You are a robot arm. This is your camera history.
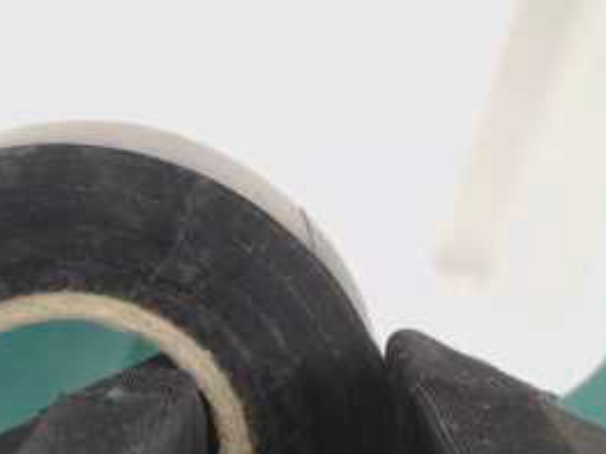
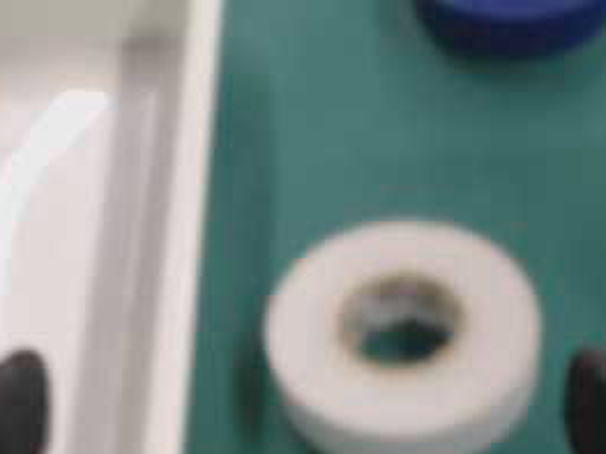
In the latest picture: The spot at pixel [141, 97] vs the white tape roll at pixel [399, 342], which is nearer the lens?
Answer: white tape roll at pixel [399, 342]
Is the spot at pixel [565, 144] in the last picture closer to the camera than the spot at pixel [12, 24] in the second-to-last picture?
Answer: No.
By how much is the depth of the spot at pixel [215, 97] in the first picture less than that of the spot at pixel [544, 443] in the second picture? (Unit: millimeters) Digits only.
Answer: 60
